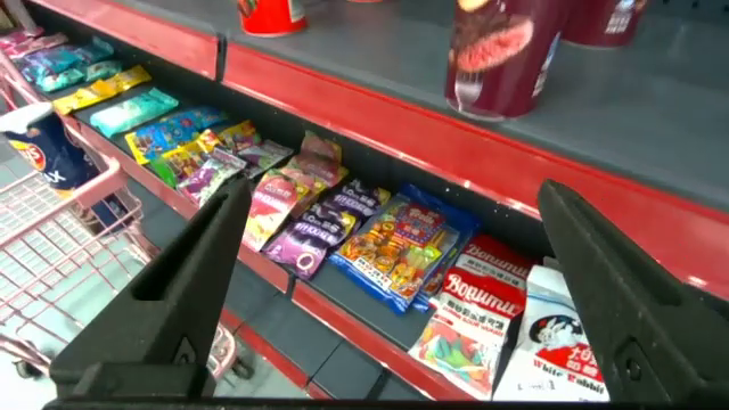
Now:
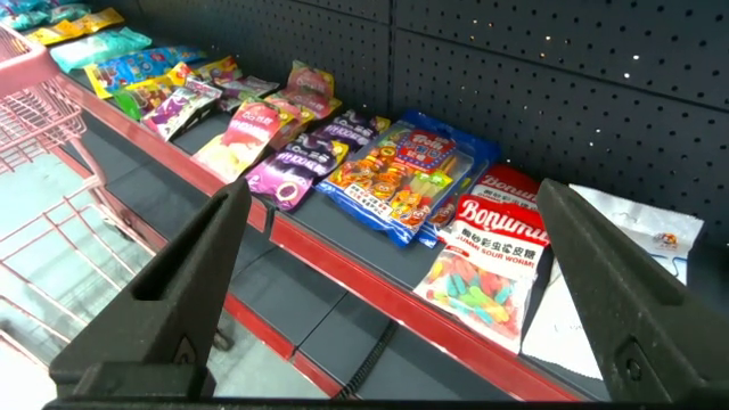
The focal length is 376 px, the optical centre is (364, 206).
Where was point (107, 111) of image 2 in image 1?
[146, 175]
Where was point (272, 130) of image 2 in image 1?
[291, 203]
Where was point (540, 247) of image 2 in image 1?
[507, 319]
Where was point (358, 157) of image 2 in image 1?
[363, 231]
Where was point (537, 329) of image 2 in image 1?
[504, 387]
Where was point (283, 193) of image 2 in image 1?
[302, 262]
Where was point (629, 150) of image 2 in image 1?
hidden
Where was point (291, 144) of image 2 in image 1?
[306, 213]
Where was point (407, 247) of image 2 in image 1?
[403, 315]
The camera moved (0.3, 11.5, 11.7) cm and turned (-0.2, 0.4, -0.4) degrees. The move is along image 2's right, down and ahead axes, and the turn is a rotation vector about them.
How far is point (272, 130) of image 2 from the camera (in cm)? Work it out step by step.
Match in image 1: (291, 203)
Lens distortion: small
Corrected for the turn = (291, 203) rotated by (0.2, -0.4, 0.4) degrees = (288, 201)
Parallax in y = 201 − 130 = 71 px
Pixels from centre = 201 − 206 = -5 px
Depth = (focal length × move down − pixels from centre × move ahead) / parallax = (376 × 11.5 − (-5) × 11.7) / 71 = (4324 − (-58.5)) / 71 = 4382.5 / 71 = 61.7 cm
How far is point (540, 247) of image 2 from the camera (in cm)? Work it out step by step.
Match in image 1: (507, 319)
Lens distortion: small
Corrected for the turn = (507, 319) rotated by (0.2, -0.4, 0.4) degrees = (503, 318)
Parallax in y = 318 − 247 = 71 px
Pixels from centre = 318 − 206 = 112 px
Depth = (focal length × move down − pixels from centre × move ahead) / parallax = (376 × 11.5 − 112 × 11.7) / 71 = (4324 − 1310.4) / 71 = 3013.6 / 71 = 42.4 cm
